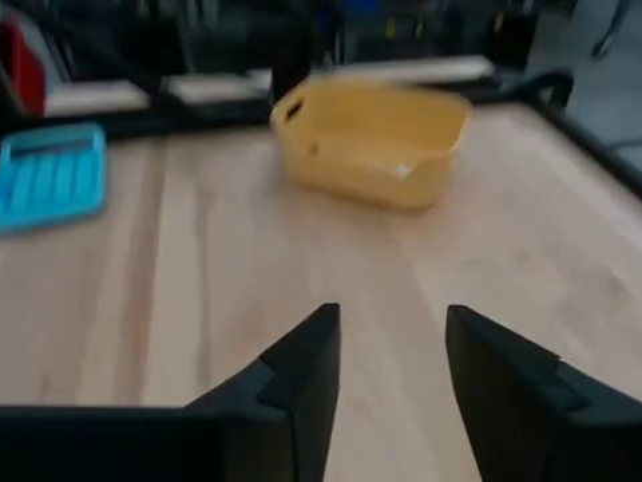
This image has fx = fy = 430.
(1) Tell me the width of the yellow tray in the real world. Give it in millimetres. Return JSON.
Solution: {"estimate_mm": 207}
